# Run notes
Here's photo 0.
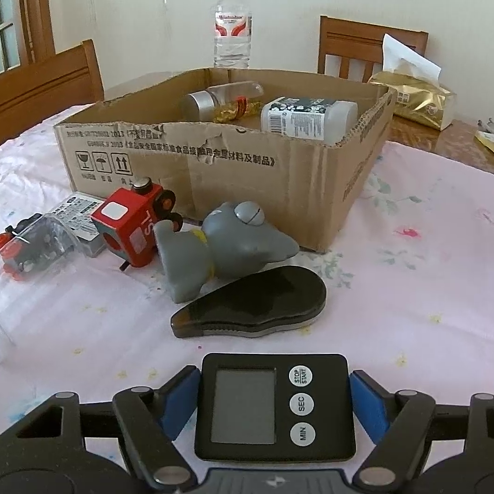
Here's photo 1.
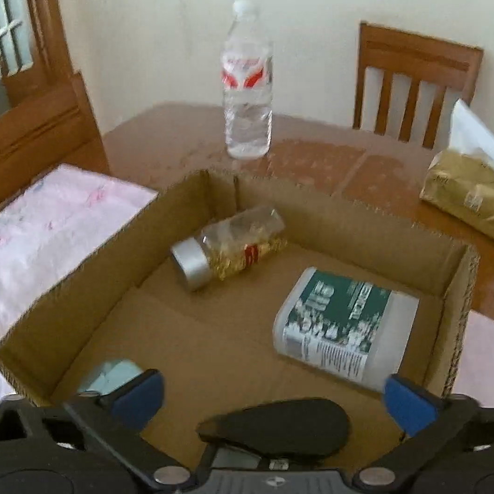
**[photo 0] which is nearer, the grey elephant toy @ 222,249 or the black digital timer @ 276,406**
The black digital timer.

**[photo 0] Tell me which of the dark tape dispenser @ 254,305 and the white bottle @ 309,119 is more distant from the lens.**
The white bottle.

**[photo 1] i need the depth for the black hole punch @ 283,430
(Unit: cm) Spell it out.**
Nineteen centimetres.

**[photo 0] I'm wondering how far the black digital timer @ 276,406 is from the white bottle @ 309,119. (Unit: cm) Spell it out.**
Twenty-five centimetres.

